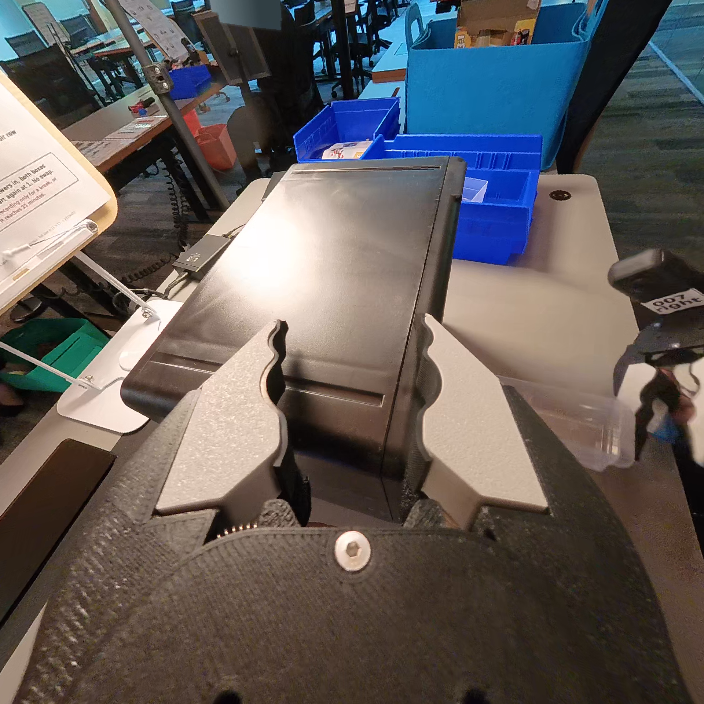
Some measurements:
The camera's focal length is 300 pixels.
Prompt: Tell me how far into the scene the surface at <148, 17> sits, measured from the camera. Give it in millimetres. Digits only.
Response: 1992

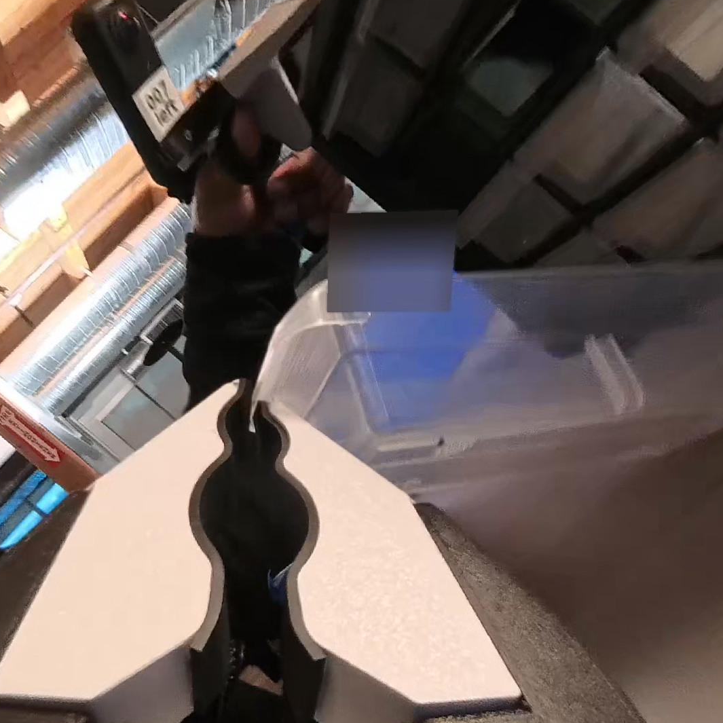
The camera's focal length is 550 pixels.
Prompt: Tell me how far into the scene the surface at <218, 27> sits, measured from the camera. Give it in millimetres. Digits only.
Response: 3179

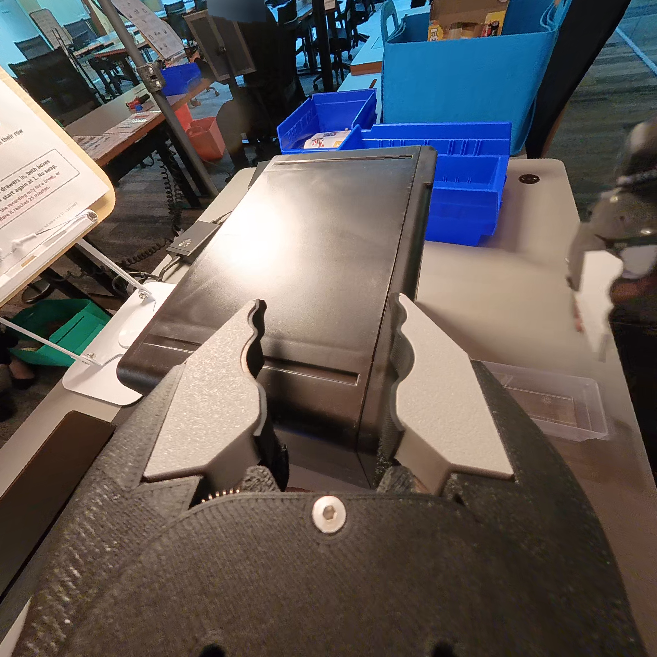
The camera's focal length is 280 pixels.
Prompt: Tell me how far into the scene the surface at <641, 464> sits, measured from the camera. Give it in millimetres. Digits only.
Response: 264

